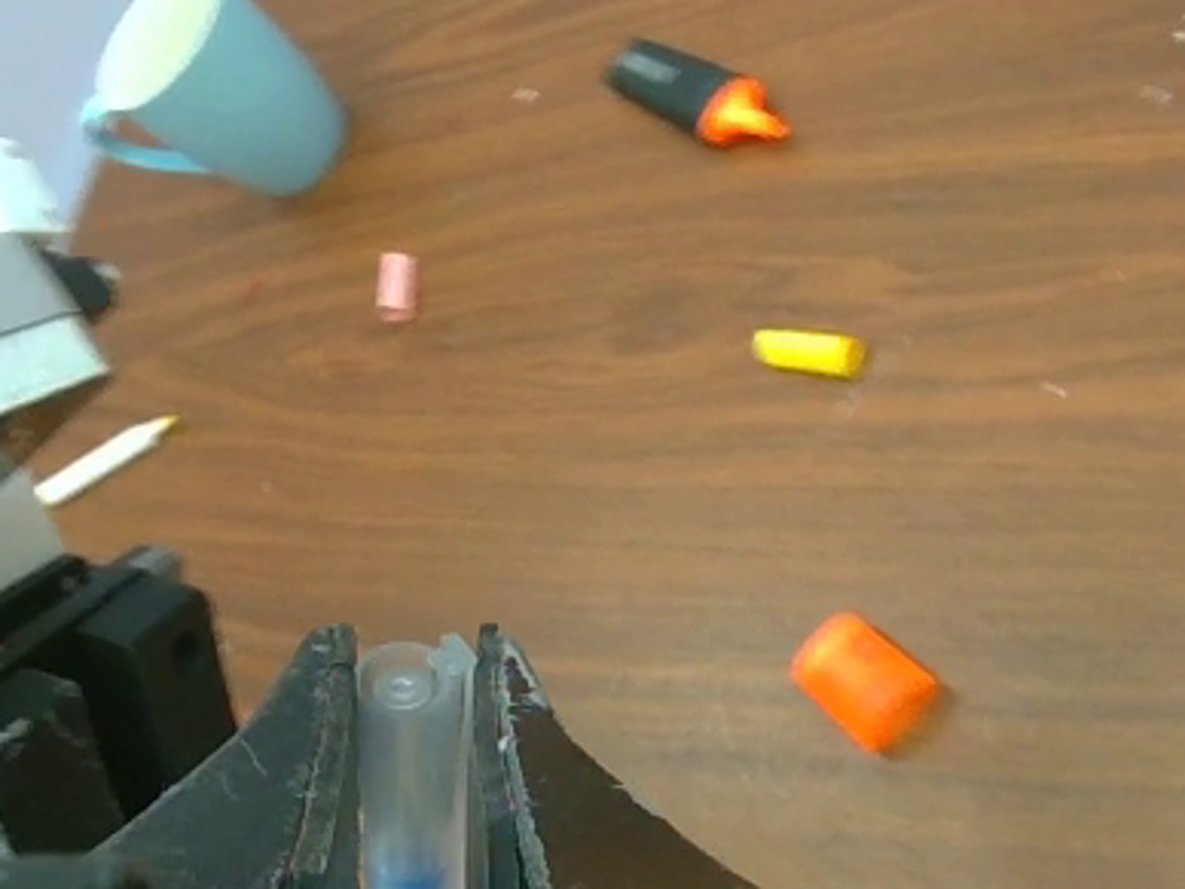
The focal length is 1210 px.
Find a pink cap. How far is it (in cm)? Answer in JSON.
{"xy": [395, 294], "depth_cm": 54.3}
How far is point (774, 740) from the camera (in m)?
0.357
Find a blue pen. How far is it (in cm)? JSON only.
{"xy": [410, 685], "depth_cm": 12.8}
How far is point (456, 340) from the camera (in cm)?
51.6
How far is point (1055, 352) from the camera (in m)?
0.344
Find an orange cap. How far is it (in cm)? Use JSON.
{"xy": [850, 670], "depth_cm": 33.4}
